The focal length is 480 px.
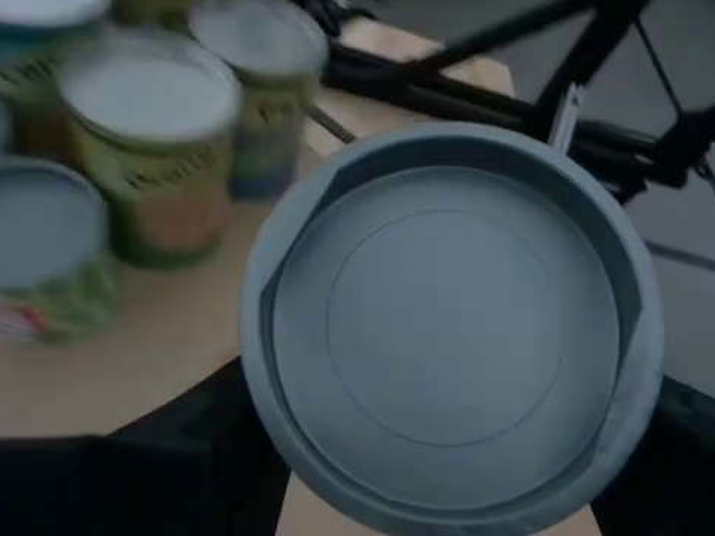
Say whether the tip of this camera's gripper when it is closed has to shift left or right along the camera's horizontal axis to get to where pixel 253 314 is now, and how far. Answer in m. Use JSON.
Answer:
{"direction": "left", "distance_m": 0.034}

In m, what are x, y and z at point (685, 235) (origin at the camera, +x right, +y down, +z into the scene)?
(1.541, -0.151, 2.145)

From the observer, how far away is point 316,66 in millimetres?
245

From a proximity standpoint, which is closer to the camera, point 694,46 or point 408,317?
point 408,317

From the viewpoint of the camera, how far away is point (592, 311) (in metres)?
0.080

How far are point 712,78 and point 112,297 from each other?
13.132ft

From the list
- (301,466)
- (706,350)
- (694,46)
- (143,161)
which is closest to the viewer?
(301,466)

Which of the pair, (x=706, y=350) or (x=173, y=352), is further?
(x=706, y=350)

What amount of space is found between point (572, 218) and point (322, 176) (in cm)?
4.5

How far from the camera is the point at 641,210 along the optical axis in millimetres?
2155

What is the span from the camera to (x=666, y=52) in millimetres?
3083

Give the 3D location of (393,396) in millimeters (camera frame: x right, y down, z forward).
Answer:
(6, 21, 80)

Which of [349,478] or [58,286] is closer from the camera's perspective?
[349,478]

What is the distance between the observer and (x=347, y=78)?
2.059ft

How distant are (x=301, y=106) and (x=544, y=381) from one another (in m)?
0.219

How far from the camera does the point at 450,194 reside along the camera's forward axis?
8.7cm

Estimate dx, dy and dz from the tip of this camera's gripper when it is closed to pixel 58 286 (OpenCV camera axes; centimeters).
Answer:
(-13.7, -1.3, 9.3)

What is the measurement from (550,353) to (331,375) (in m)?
0.037

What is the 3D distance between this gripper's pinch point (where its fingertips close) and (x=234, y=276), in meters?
0.191

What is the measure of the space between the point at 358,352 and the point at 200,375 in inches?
7.16

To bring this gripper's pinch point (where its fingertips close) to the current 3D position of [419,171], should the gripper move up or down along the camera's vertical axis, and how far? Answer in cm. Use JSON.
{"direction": "up", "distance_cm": 3.8}

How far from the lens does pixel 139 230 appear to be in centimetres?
23.9

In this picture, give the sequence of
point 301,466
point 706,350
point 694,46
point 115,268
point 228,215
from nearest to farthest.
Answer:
point 301,466
point 115,268
point 228,215
point 706,350
point 694,46

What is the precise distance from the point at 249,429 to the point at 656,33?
13.524 feet

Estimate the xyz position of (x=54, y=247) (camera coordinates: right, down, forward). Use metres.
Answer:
(-0.122, -0.008, 0.203)

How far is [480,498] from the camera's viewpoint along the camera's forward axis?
0.074 m

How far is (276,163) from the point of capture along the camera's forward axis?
0.287 meters
